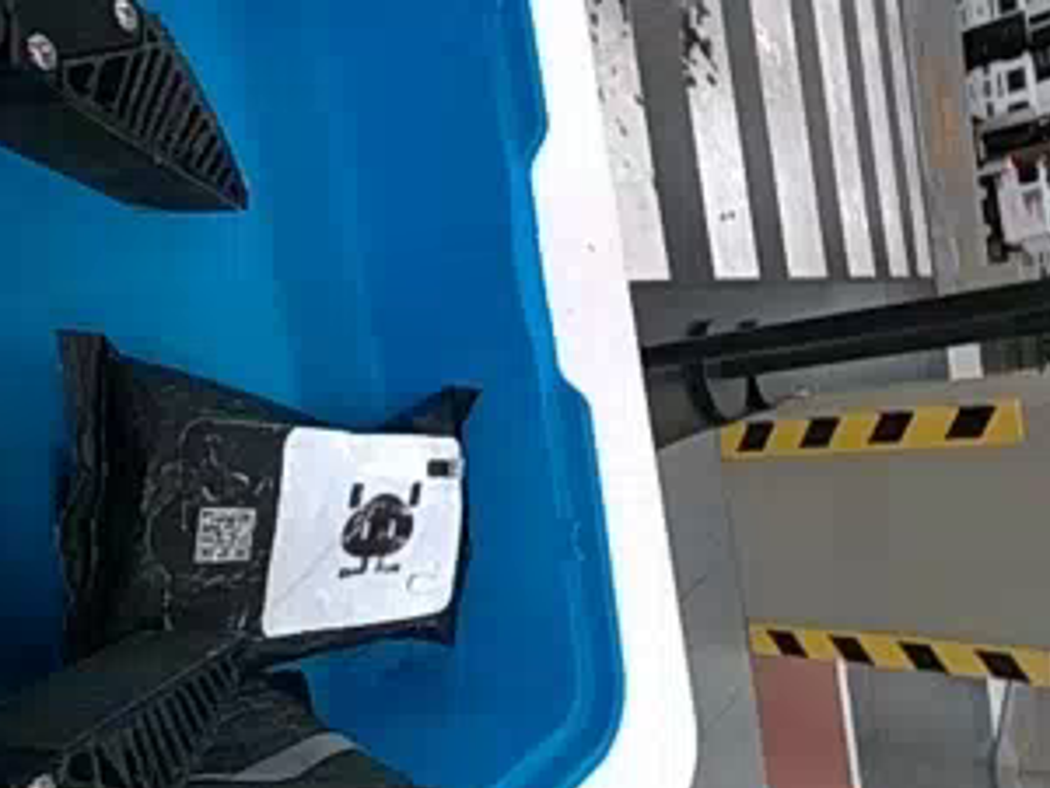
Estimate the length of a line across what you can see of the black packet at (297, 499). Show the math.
Real size ≈ 11.2 cm
Opposite edges: (68, 495), (467, 502)
Size in pixels = √((467 − 68)² + (502 − 495)²) = 399 px
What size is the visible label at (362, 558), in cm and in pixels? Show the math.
Real size ≈ 5.3 cm
Opposite edges: (359, 626), (369, 437)
Size in pixels = √((369 − 359)² + (626 − 437)²) = 189 px
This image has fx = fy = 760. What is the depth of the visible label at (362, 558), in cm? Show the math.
Depth = focal length × real size ÷ size in pixels = 760 × 5.3 ÷ 189 = 21.3 cm
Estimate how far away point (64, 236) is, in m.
0.199
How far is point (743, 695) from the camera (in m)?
2.228
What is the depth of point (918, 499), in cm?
195.3
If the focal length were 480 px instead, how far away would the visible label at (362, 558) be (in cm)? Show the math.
Depth = focal length × real size ÷ size in pixels = 480 × 5.3 ÷ 189 = 13.5 cm
